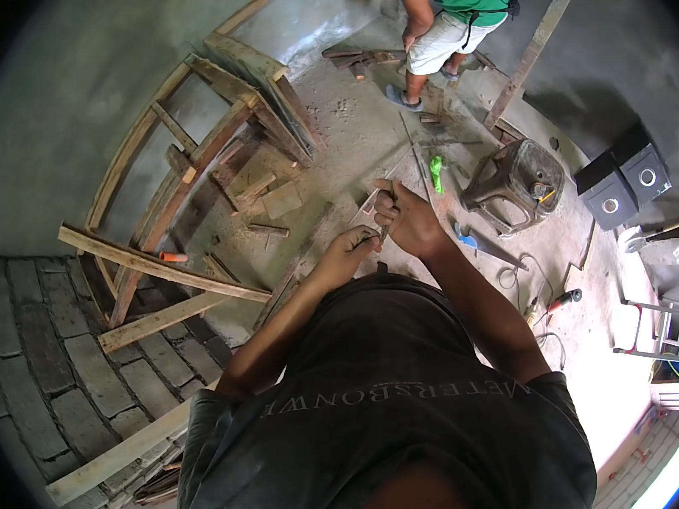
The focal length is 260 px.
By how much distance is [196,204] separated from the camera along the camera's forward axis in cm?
151.1

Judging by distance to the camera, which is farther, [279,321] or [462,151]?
[462,151]

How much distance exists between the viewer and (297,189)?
144.7cm

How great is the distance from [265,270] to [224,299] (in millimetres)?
318

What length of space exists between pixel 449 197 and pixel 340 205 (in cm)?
60.5

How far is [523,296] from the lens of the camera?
121.2 cm

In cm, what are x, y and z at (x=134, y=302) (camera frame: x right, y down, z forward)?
(-111.9, 25.8, 107.5)

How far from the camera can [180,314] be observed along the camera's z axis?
3.691 feet

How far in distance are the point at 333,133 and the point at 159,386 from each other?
162.0cm

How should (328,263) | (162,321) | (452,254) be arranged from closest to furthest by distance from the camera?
1. (452,254)
2. (328,263)
3. (162,321)

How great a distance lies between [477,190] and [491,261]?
16.31 inches

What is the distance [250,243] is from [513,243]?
5.035ft

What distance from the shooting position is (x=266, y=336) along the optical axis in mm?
391

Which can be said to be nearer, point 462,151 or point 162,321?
point 162,321

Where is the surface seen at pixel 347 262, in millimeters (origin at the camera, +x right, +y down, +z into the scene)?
(12, 13, 406)

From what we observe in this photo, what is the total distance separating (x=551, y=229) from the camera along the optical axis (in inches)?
46.12

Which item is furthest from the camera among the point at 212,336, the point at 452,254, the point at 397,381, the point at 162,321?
the point at 212,336

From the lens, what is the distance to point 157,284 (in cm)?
145.6

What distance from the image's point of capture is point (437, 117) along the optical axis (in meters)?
1.28

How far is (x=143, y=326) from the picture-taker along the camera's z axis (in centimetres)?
93.9

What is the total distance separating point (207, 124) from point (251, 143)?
377mm

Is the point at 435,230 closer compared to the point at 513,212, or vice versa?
the point at 435,230

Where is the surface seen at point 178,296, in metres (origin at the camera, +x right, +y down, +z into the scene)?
(-1.025, 0.264, 1.409)
